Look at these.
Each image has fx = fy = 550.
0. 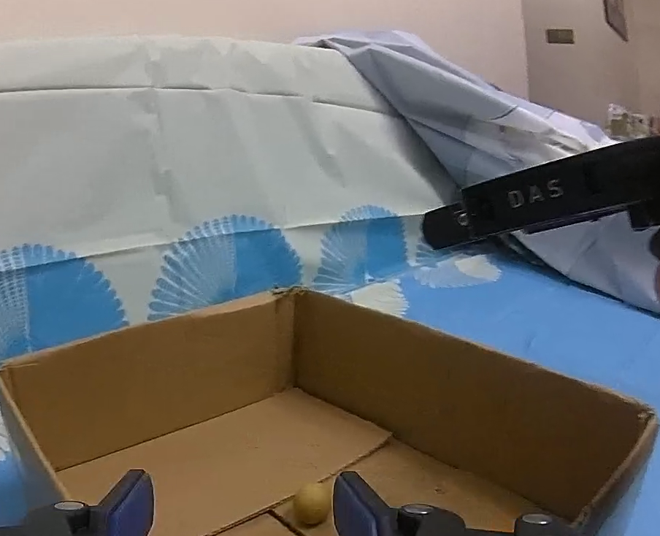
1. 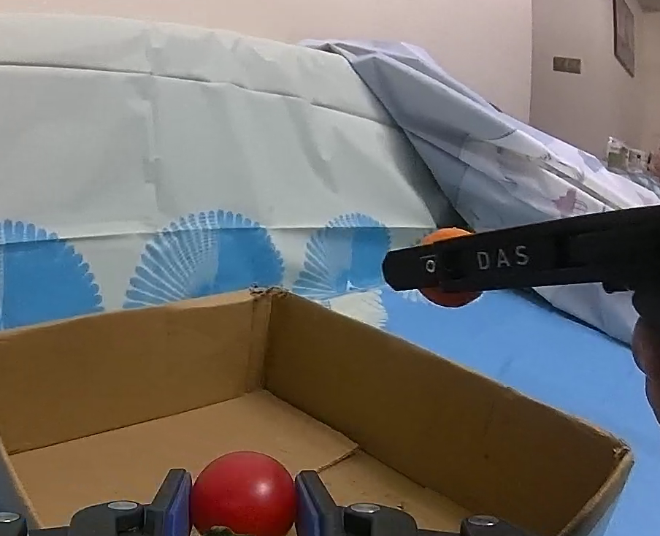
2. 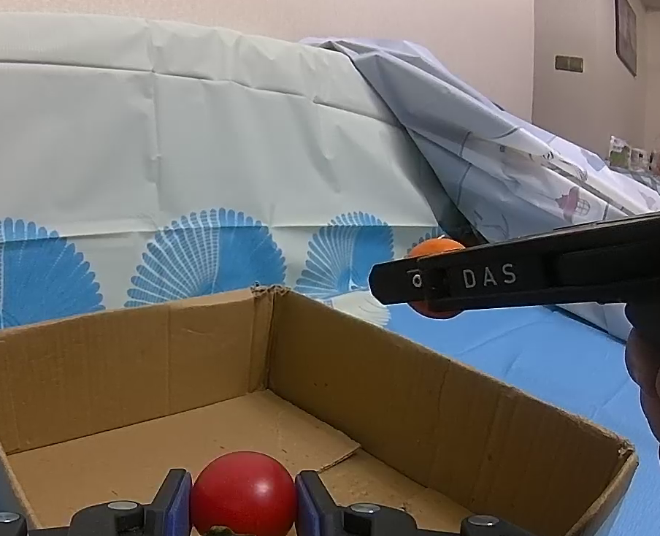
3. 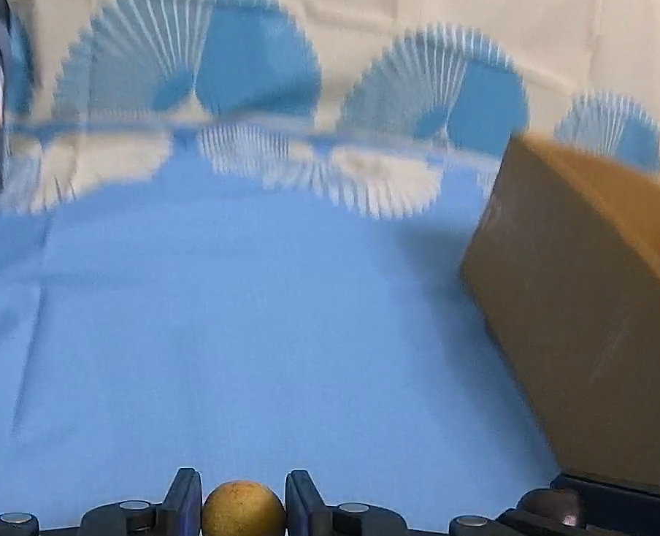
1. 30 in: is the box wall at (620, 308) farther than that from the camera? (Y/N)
N
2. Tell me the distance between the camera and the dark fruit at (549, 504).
approx. 6.0 in
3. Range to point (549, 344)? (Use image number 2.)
approx. 31.6 in
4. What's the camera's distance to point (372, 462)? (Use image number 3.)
approx. 11.1 in
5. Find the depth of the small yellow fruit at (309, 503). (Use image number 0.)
approx. 13.2 in
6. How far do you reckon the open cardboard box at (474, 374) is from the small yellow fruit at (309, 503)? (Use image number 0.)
approx. 5.9 in
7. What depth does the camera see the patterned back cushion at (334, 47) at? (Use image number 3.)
approx. 22.1 in
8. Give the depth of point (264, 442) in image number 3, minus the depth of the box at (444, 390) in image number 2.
-4.0 in
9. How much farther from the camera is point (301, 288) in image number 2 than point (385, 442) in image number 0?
17.7 in
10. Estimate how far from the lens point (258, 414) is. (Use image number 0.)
approx. 18.8 in
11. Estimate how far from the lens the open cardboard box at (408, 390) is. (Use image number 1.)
approx. 15.8 in
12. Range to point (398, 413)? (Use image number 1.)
approx. 16.0 in
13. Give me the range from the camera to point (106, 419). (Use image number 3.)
approx. 10.2 in
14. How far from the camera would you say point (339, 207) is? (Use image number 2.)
approx. 37.1 in
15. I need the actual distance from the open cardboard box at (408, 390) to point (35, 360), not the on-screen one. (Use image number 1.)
approx. 11.1 in
